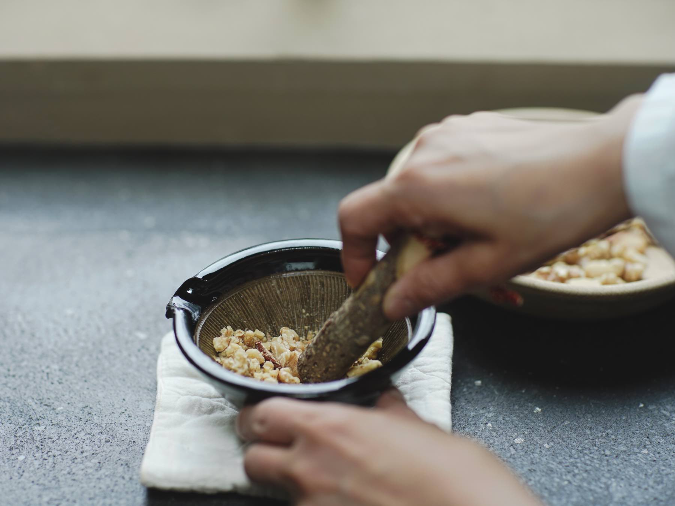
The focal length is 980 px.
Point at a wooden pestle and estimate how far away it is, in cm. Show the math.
Location: (358, 316)
Edges: (308, 382), (418, 239)
Apparent size = √((418 - 308)² + (382 - 239)²) = 180 px
True size ≈ 8.8 cm
Distance = focal length · true size / apparent size = 980 · 8.8 / 180 = 47.9 cm
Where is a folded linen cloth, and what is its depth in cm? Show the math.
Location: (210, 418)
Edges: (146, 448), (451, 370)
Apparent size = √((451 - 146)² + (448 - 370)²) = 315 px
True size ≈ 16.3 cm
Distance = focal length · true size / apparent size = 980 · 16.3 / 315 = 50.7 cm
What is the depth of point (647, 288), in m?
0.54
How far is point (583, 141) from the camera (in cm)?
42.5
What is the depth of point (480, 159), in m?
0.43
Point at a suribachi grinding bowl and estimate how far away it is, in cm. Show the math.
Location: (278, 306)
Edges: (173, 297), (424, 344)
Apparent size = √((424 - 173)² + (344 - 297)²) = 255 px
True size ≈ 13.7 cm
Distance = focal length · true size / apparent size = 980 · 13.7 / 255 = 52.7 cm
